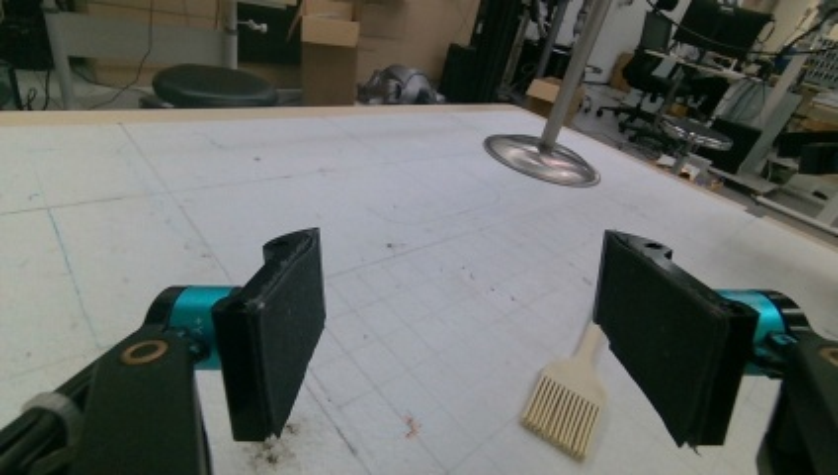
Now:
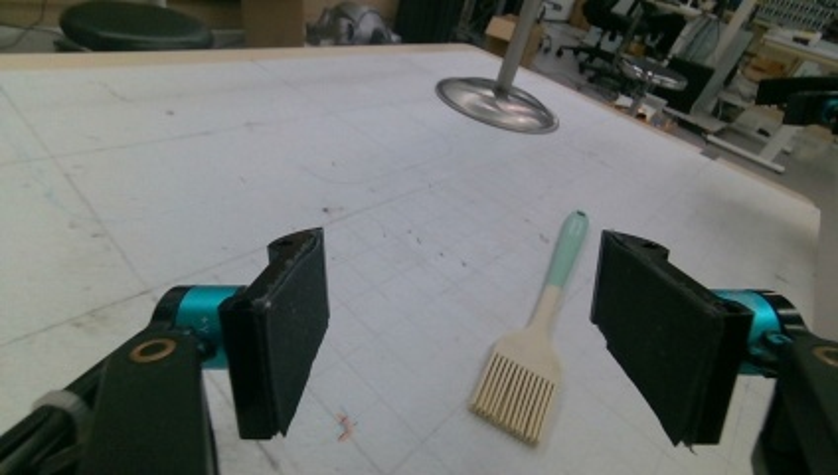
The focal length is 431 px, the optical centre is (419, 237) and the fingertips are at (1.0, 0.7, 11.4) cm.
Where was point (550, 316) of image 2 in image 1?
[594, 350]
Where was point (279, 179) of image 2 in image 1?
[349, 217]
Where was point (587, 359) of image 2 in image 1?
[630, 390]
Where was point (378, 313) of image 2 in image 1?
[437, 335]
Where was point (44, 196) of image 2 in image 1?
[164, 223]
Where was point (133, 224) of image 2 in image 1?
[233, 248]
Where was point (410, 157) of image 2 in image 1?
[462, 203]
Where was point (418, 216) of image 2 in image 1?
[470, 255]
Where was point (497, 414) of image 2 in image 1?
[546, 429]
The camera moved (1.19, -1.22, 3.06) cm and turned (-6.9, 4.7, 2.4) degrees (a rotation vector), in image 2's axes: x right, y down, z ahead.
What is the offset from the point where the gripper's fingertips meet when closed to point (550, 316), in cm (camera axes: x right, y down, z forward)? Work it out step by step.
In image 1: (594, 350)
Lens distortion: small
With the camera's turn undone = (594, 350) rotated by (6.9, -4.7, -2.4) degrees = (554, 287)
Parallax in y = 287 - 316 = -29 px
Pixels from centre = 287 - 237 = 50 px
Depth = (focal length · move down - pixels from centre · move ahead) / parallax = (431 · (-1.22) - 50 · 3.06) / (-29) = (-525.82 - 153) / (-29) = -678.82 / (-29) = 23.4 cm
Right of the camera = (x - centre x) · depth / focal length = (550 - 419) · 23.4 / 431 = 7.1 cm
Down from the camera = (y - centre y) · depth / focal length = (316 - 237) · 23.4 / 431 = 4.3 cm
Offset = (right, down, depth) - fingertips = (7.1, 4.3, 23.4) - (1.0, 0.7, 11.4) = (6.1, 3.6, 12.0) cm
Between the fingers? no
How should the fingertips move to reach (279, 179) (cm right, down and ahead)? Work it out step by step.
In image 1: (349, 217)
Lens distortion: small
With the camera's turn undone = (349, 217) rotated by (6.9, -4.7, -2.4) degrees = (309, 167)
Parallax in x = 309 - 279 = 30 px
Pixels from centre = 309 - 419 = -110 px
Depth = (focal length · move right - pixels from centre · move ahead) / parallax = (431 · 1.19 - (-110) · 3.06) / 30 = (512.89 - (-336.6)) / 30 = 849.49 / 30 = 28.3 cm
Right of the camera = (x - centre x) · depth / focal length = (279 - 419) · 28.3 / 431 = -9.2 cm
Down from the camera = (y - centre y) · depth / focal length = (179 - 237) · 28.3 / 431 = -3.8 cm
Offset = (right, down, depth) - fingertips = (-9.2, -3.8, 28.3) - (1.0, 0.7, 11.4) = (-10.2, -4.5, 16.9) cm
Between the fingers? no
